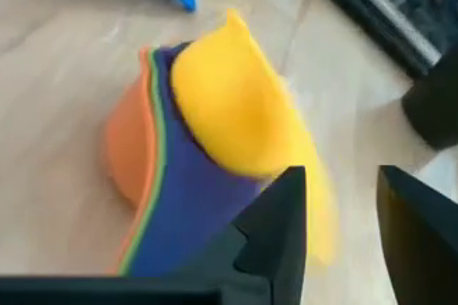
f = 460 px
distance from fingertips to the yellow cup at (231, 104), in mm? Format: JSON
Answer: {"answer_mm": 67}
